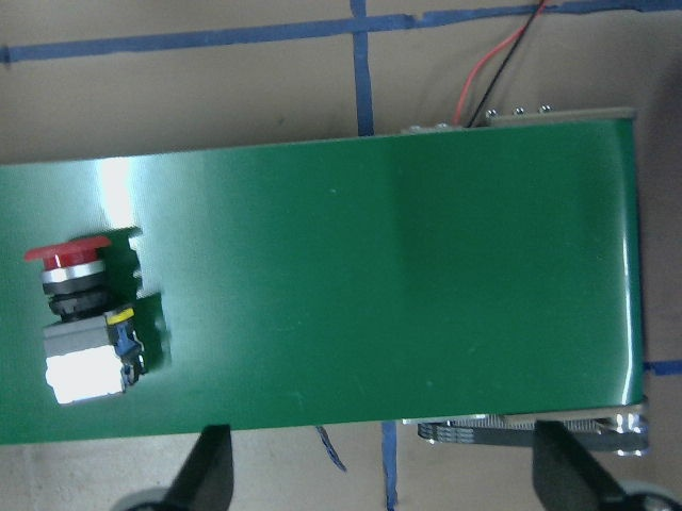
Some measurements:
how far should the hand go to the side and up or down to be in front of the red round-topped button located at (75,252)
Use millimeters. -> left: 147, up: 49
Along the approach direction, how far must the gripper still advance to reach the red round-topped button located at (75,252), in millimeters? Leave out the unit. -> 95
